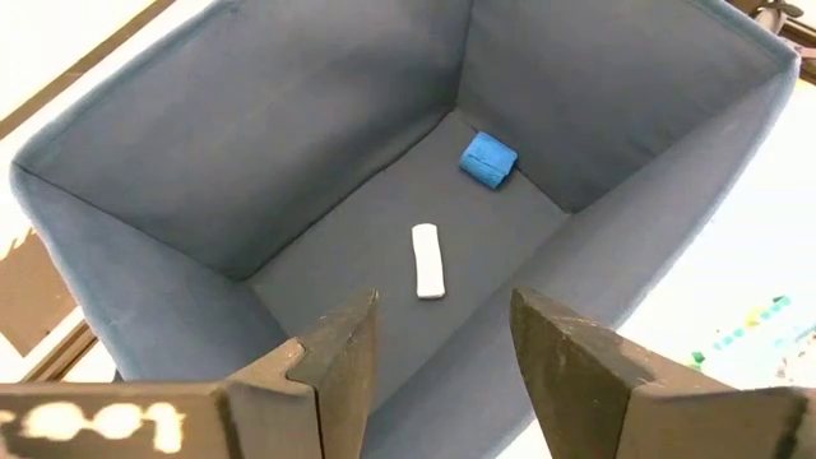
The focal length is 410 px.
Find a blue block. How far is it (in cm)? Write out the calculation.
Location: (488, 158)
Edges: (468, 146), (509, 175)
Size in pixels = sqrt((509 - 468)**2 + (175 - 146)**2) = 50 px
Physical size ~ 5.7 cm
Distance from the camera = focal length * physical size / size in pixels = 410 * 5.7 / 50 = 46.7 cm
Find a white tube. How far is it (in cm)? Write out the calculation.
Location: (429, 260)
Edges: (425, 223), (431, 298)
Size in pixels = sqrt((431 - 425)**2 + (298 - 223)**2) = 75 px
Physical size ~ 8.3 cm
Distance from the camera = focal length * physical size / size in pixels = 410 * 8.3 / 75 = 45.4 cm
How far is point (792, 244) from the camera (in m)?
0.488
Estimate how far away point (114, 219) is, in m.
0.276
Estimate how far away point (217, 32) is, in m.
0.268
